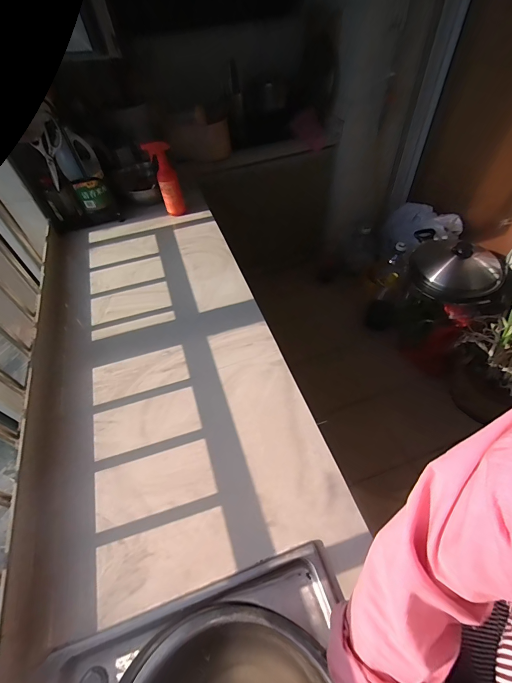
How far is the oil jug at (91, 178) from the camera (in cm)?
105.9
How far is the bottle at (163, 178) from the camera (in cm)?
105.1
